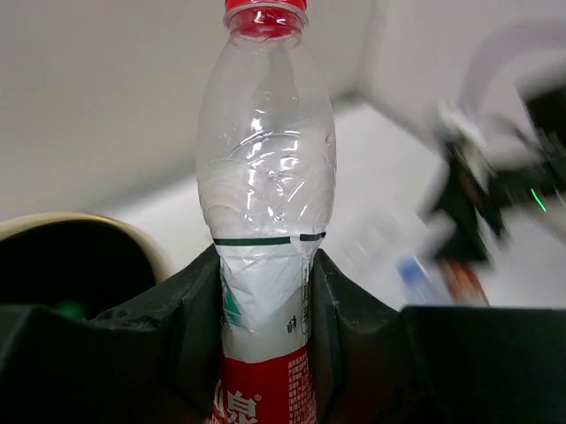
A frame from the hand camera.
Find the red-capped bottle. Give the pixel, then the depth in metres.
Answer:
x=264, y=159, 0.125 m
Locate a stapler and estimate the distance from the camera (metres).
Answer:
Stapler not visible
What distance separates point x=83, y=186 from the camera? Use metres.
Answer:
About 0.632 m
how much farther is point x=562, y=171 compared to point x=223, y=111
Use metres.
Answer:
About 0.186 m
